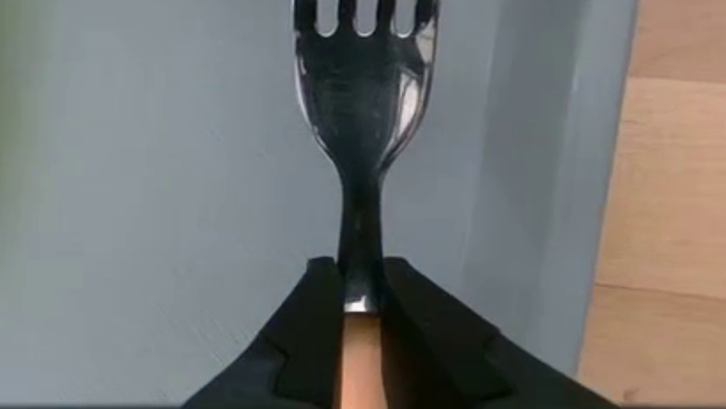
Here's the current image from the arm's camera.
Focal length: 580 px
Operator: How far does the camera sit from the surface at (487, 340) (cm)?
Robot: 7.4
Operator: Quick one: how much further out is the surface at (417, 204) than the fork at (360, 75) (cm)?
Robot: 2.3
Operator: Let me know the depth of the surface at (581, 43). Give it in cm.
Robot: 11.8
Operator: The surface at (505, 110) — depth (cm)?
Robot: 12.2
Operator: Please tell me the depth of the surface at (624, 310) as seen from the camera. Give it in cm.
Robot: 13.6
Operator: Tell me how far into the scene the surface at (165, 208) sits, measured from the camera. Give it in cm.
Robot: 13.1
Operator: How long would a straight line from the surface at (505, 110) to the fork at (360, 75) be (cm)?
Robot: 3.5
